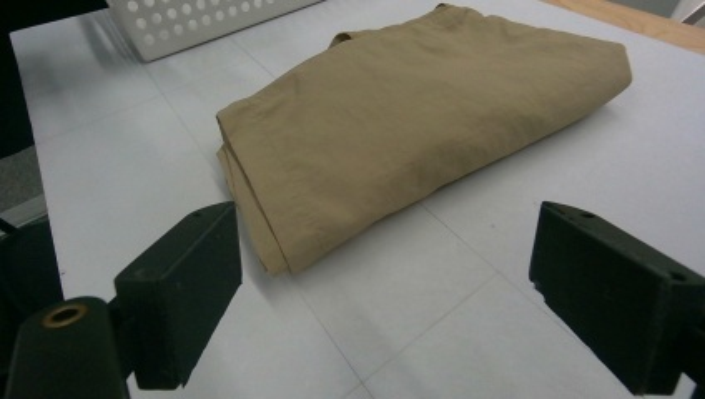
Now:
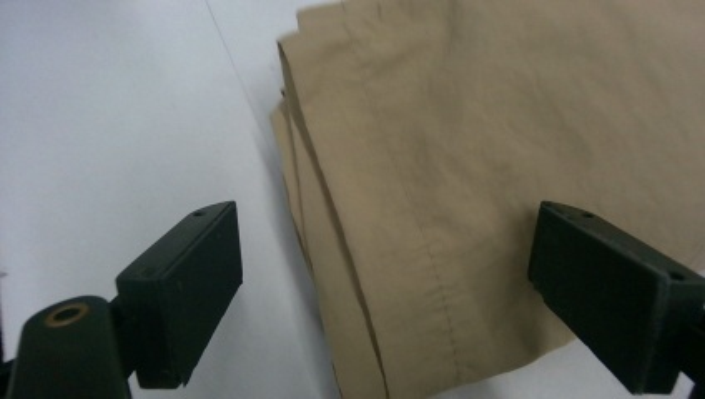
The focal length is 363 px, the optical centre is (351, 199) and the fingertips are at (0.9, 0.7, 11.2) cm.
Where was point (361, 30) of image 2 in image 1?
[255, 100]
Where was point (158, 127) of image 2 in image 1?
[153, 182]
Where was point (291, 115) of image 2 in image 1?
[225, 146]
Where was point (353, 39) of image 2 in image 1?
[251, 104]
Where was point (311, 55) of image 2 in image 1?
[231, 114]
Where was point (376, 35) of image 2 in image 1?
[262, 101]
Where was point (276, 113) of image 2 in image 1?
[219, 150]
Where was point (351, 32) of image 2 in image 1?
[250, 102]
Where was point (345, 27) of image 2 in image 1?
[249, 101]
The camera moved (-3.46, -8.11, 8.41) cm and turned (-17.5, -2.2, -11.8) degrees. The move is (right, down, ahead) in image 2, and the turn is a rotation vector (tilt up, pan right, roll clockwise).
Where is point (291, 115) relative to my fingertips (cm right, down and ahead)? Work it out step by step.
In image 1: (225, 146)
Lens distortion: small
Without the rotation = (225, 146) rotated by (17.5, 2.2, 11.8) degrees = (254, -1)
Shift in y = -1 - 115 = -116 px
Pixels from centre = -1 - 199 = -200 px
Depth = (focal length * move down - pixels from centre * move ahead) / shift = (363 * (-8.11) - (-200) * 8.41) / (-116) = (-2943.93 - (-1682)) / (-116) = -1261.93 / (-116) = 10.9 cm
Right of the camera = (x - centre x) * depth / focal length = (291 - 351) * 10.9 / 363 = -1.8 cm
Down from the camera = (y - centre y) * depth / focal length = (115 - 199) * 10.9 / 363 = -2.5 cm
Offset = (right, down, depth) - fingertips = (-1.8, -2.5, 10.9) - (0.9, 0.7, 11.2) = (-2.7, -3.2, -0.3) cm
Between the fingers? no
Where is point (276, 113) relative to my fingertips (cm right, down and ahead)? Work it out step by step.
In image 1: (219, 150)
Lens distortion: small
Without the rotation = (219, 150) rotated by (17.5, 2.2, 11.8) degrees = (248, 2)
Shift in y = 2 - 113 = -111 px
Pixels from centre = 2 - 199 = -197 px
Depth = (focal length * move down - pixels from centre * move ahead) / shift = (363 * (-8.11) - (-197) * 8.41) / (-111) = (-2943.93 - (-1656.77)) / (-111) = -1287.16 / (-111) = 11.6 cm
Right of the camera = (x - centre x) * depth / focal length = (276 - 351) * 11.6 / 363 = -2.4 cm
Down from the camera = (y - centre y) * depth / focal length = (113 - 199) * 11.6 / 363 = -2.7 cm
Offset = (right, down, depth) - fingertips = (-2.4, -2.7, 11.6) - (0.9, 0.7, 11.2) = (-3.3, -3.4, 0.4) cm
Between the fingers? no
